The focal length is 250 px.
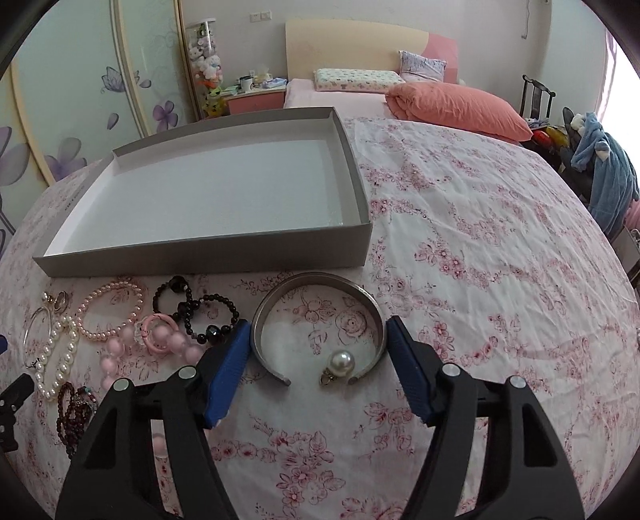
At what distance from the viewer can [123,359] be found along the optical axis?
0.107 metres

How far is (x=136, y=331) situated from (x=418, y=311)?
172 mm

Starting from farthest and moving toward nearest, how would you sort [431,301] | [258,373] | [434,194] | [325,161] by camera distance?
[325,161] → [434,194] → [431,301] → [258,373]

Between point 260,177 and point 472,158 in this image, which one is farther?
point 472,158

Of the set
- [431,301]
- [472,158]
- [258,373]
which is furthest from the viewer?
[472,158]

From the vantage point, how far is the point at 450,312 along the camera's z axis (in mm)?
127

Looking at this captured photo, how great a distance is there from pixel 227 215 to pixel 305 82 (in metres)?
1.925

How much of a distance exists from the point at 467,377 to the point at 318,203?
0.153 metres

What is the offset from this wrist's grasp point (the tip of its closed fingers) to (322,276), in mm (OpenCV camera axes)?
(0, -27, 9)

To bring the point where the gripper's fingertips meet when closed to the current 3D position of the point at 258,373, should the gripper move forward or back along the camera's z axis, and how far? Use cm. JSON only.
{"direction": "back", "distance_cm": 2.0}

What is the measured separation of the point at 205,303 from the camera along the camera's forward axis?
0.439 feet

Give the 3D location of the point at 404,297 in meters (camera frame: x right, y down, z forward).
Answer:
(0.048, 0.022, 0.135)

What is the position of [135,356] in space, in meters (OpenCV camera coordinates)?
(-0.111, 0.058, 0.110)

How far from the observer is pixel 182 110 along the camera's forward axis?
5.062 ft

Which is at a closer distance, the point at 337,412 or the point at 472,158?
the point at 337,412

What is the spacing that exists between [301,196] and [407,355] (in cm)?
14.3

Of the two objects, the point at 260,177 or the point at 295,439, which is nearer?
the point at 295,439

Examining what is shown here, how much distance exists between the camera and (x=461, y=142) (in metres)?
0.281

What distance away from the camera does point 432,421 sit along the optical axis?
2.32 inches

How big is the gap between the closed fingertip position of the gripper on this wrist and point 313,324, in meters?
0.006

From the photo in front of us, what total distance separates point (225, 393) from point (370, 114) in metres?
1.348

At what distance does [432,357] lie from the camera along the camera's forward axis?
8.1 cm

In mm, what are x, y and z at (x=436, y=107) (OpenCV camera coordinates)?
(494, -645, 818)

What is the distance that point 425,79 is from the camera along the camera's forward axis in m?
1.456

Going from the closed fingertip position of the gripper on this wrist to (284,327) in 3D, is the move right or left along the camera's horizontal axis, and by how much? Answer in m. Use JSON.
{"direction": "left", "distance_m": 0.020}

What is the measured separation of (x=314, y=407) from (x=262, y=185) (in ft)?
0.565

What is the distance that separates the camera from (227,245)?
0.124 meters
